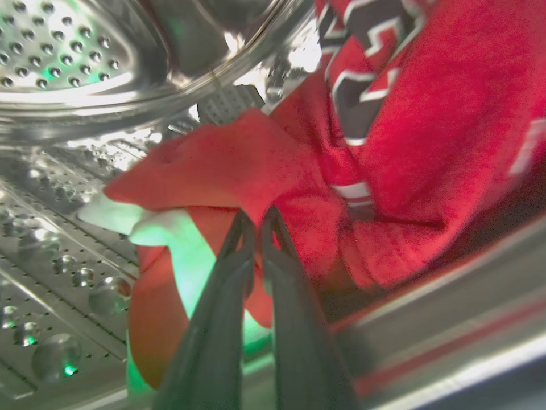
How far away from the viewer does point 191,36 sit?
27.4 cm

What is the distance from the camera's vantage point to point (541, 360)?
3.04 inches

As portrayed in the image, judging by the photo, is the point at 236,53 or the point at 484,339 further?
the point at 236,53

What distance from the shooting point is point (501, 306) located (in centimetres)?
8.8

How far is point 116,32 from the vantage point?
9.83 inches

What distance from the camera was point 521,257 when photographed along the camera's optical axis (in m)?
0.091

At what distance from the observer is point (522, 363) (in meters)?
0.079

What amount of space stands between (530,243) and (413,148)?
6.1 centimetres

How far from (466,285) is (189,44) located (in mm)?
306

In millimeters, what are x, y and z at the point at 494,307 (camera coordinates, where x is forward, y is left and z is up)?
(89, -70, -32)

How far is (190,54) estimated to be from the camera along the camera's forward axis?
28.7cm

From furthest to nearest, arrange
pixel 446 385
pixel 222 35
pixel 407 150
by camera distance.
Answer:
pixel 222 35, pixel 407 150, pixel 446 385

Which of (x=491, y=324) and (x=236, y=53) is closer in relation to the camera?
(x=491, y=324)

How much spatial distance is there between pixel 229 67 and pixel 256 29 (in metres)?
0.049

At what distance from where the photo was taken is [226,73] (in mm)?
310

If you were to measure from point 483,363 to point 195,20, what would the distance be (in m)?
0.319

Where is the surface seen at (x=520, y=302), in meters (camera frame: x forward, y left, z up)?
(0.085, -0.075, -0.030)

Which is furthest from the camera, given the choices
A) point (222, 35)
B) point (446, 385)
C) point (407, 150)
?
point (222, 35)

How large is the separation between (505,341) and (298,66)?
28.6cm

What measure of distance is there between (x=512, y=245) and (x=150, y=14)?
0.310 m

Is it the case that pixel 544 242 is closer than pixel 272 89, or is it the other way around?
pixel 544 242

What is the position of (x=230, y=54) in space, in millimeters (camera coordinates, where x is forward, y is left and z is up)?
(300, 47, 165)

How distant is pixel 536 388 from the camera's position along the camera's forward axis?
7.6 cm
